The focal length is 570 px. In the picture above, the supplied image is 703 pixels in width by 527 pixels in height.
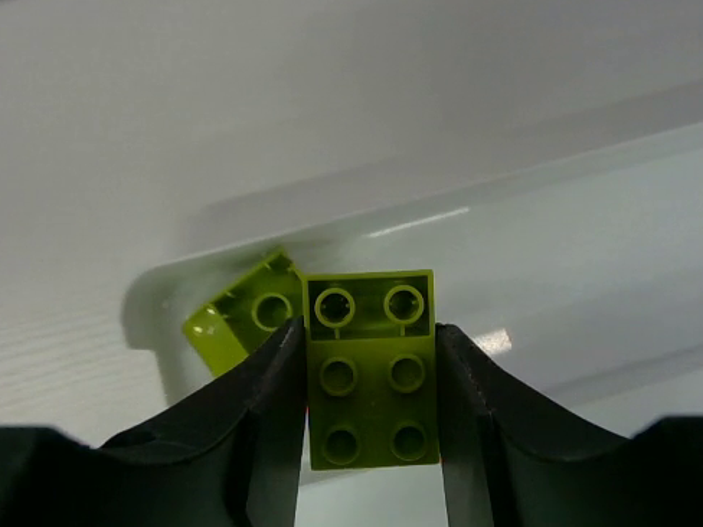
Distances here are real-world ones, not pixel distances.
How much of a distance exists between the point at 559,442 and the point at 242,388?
0.175 ft

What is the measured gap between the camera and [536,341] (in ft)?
0.693

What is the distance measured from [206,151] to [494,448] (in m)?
0.181

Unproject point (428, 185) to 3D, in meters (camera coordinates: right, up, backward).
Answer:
(0.030, 0.031, -0.220)

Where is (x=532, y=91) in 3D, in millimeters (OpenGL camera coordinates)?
(73, 69, -225)

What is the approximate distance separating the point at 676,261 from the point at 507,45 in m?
0.109

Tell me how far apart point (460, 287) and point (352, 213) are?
49 mm

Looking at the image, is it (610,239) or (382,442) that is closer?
(382,442)

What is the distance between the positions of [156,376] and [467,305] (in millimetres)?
119

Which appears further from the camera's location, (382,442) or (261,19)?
(261,19)

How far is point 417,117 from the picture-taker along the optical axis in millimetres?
224

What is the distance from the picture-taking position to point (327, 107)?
8.82 inches

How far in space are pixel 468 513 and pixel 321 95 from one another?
0.174 m

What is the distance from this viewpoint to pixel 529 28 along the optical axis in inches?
8.98

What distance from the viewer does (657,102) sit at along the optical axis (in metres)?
0.223

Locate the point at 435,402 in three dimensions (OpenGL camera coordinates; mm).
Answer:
(20, -32, -132)

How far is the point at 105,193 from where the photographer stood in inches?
8.65

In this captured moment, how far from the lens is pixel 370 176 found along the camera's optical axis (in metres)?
0.220

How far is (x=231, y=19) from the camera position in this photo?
0.746 feet

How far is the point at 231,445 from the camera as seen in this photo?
0.074 meters
